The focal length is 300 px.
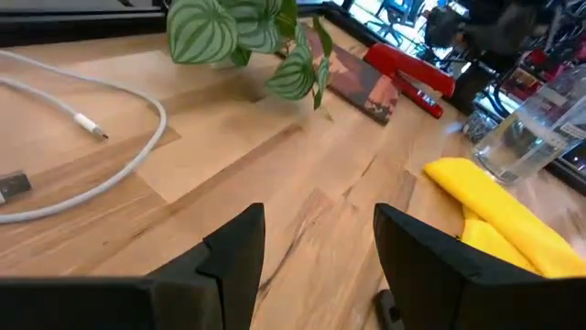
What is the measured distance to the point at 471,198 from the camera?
1.159ft

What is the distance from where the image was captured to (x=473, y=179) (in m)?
0.386

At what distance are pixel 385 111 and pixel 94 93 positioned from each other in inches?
14.63

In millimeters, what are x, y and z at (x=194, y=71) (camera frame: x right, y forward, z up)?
(-109, 320, 105)

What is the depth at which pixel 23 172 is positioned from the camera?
6.41 inches

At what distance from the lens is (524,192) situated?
484 millimetres

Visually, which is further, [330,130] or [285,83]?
[330,130]

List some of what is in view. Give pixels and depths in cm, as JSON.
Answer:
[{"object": "red stapler", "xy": [406, 64], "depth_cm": 56.5}]

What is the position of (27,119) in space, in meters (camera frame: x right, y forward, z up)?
(-0.174, 0.191, 0.032)

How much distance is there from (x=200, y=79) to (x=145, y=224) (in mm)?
188

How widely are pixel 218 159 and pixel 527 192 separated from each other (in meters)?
0.520

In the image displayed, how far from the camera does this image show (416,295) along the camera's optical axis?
3.00 inches

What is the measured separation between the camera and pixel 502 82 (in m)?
0.579

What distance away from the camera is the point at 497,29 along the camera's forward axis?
43.8cm

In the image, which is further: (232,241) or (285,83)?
(285,83)

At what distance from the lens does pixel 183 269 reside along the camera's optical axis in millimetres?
61

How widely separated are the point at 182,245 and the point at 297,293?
0.078 m

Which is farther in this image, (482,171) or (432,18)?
(432,18)
